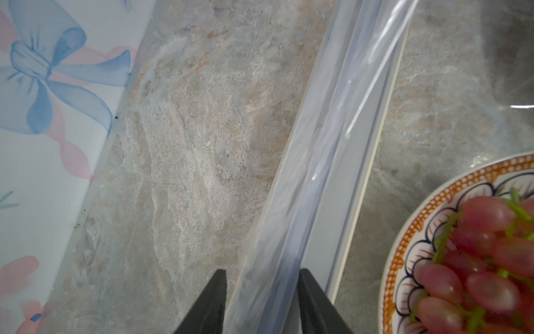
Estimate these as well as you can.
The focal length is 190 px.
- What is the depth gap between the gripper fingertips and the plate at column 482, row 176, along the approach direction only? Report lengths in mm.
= 35
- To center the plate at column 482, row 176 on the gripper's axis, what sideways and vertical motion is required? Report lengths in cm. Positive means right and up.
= (13.1, 3.4)
